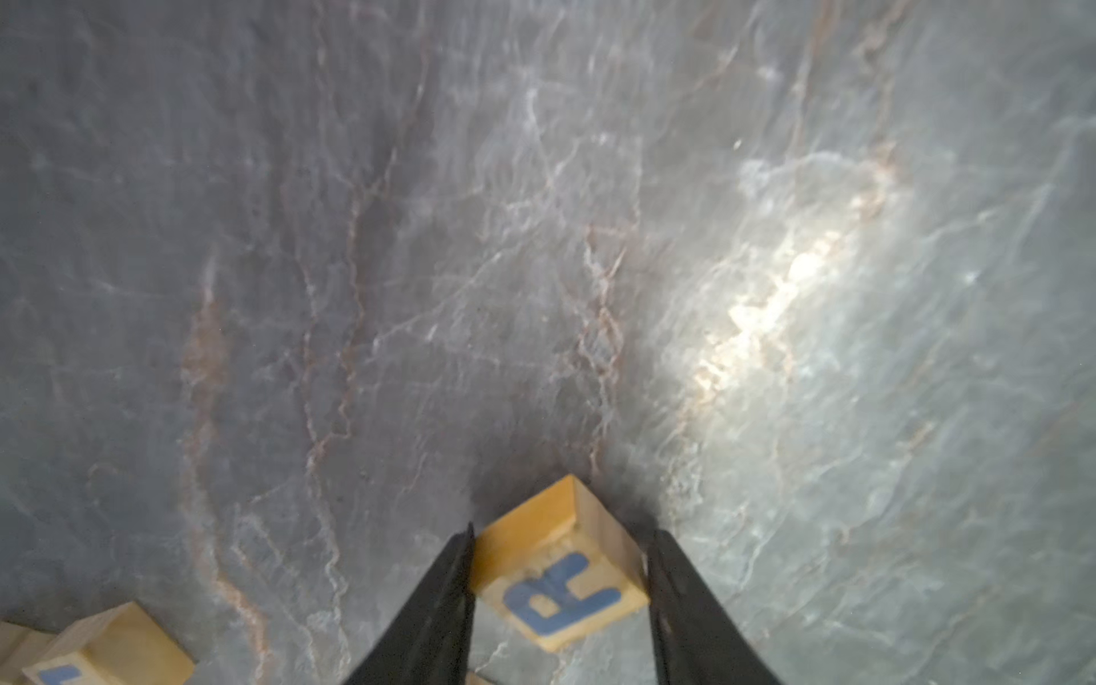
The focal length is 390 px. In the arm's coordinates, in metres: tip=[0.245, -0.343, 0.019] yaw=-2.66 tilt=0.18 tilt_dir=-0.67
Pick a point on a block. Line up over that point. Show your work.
Block: pixel (557, 562)
Going straight down, the gripper lands at: (552, 555)
Gap right in the image ≈ 0.002 m
Gap up in the image ≈ 0.008 m
Image right, in the arm's axes = (cos(yaw), sin(yaw)) = (cos(-2.66), sin(-2.66)) = (-0.886, -0.463)
Image up, in the arm's axes = (-sin(yaw), cos(yaw)) = (0.463, -0.886)
Move = gap right * image right + gap up * image up = 0.002 * (-0.886, -0.463) + 0.008 * (0.463, -0.886) = (0.002, -0.008) m
New position = tip + move = (0.245, -0.343) + (0.002, -0.008) = (0.247, -0.351) m
Distance to move = sqrt(0.002^2 + (-0.008)^2) = 0.008 m
Lined up before the move (within 0.02 m)? 0.008 < 0.02, so yes
